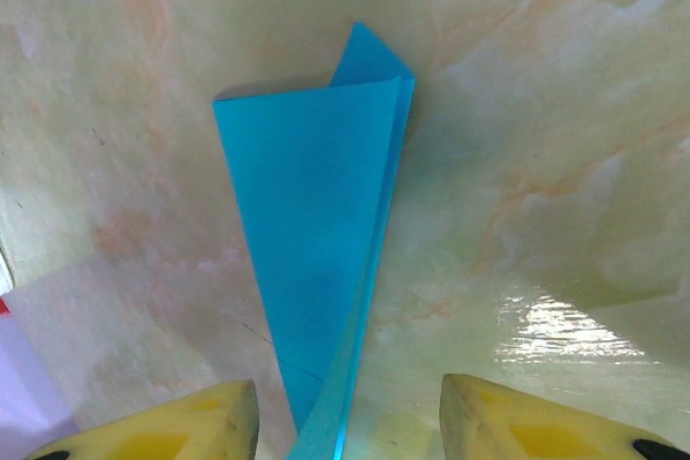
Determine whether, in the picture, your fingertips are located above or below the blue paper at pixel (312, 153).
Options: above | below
below
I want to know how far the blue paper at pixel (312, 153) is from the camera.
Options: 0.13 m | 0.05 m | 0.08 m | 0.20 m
0.13 m
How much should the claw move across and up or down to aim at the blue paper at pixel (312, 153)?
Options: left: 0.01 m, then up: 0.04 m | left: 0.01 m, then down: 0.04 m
left: 0.01 m, then up: 0.04 m
